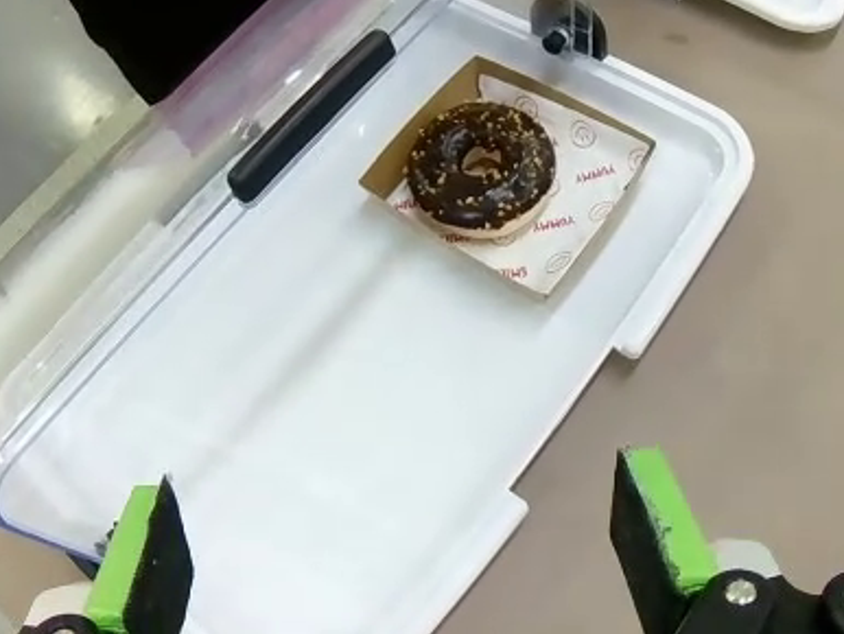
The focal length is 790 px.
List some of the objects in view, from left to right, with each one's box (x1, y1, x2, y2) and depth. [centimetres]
brown cardboard box: [359, 57, 656, 297]; 50.4 cm
chocolate donut: [407, 101, 555, 238]; 49.1 cm

